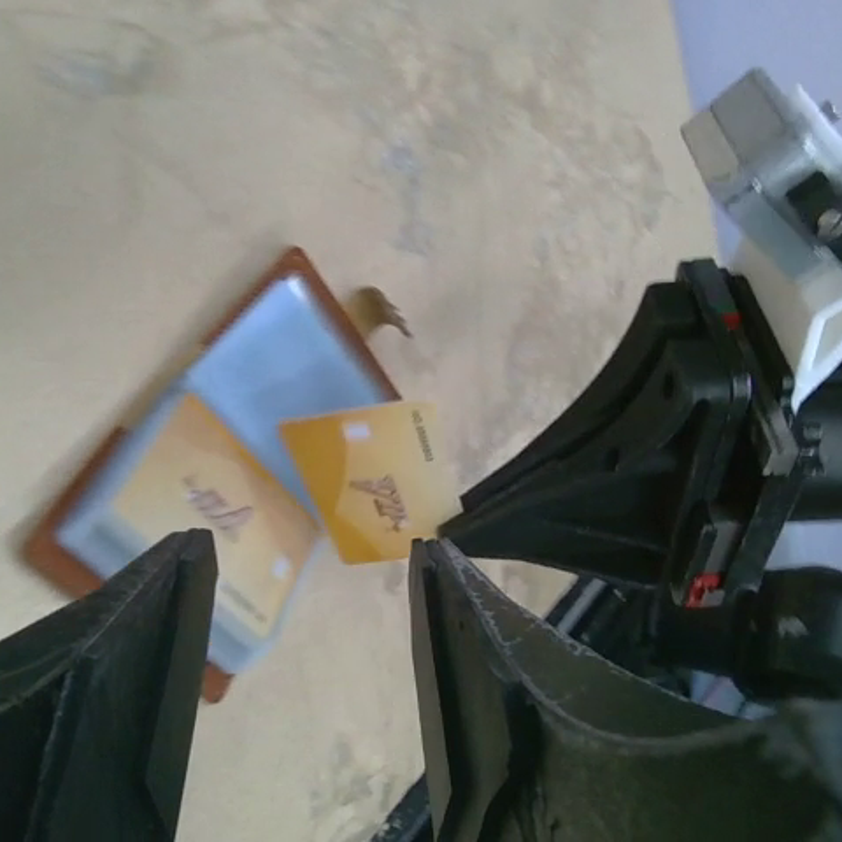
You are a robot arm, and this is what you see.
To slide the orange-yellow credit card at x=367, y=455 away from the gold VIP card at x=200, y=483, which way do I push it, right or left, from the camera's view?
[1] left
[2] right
[2] right
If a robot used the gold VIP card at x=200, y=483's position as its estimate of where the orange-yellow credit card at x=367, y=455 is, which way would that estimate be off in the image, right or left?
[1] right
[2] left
[2] left
